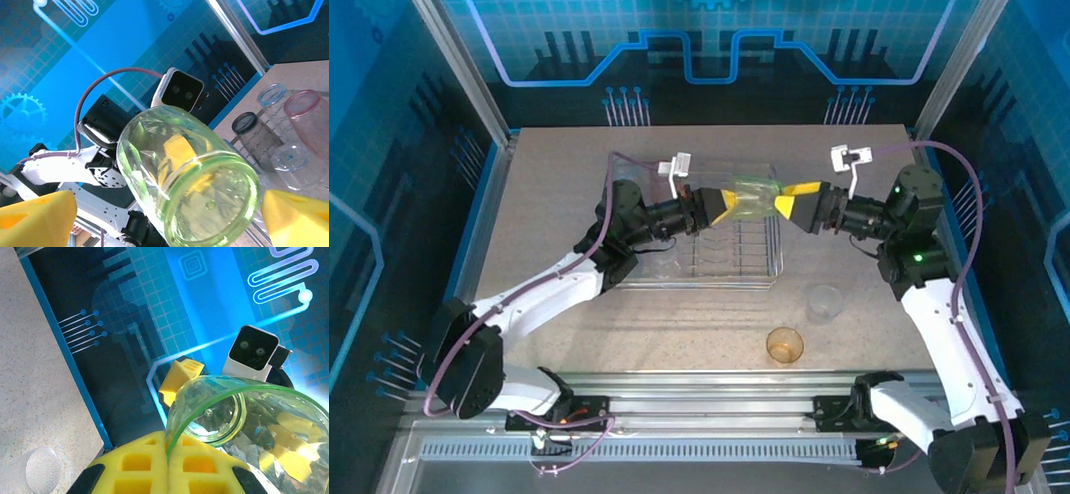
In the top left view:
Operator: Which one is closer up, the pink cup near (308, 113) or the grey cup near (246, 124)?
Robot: pink cup
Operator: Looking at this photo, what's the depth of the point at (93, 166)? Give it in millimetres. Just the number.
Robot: 338
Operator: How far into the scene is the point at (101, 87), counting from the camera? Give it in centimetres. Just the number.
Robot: 75.6
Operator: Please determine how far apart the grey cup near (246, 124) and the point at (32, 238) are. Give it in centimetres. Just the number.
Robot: 43.3
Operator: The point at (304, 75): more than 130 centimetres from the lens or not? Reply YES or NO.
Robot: NO
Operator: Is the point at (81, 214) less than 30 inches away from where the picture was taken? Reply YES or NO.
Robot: YES
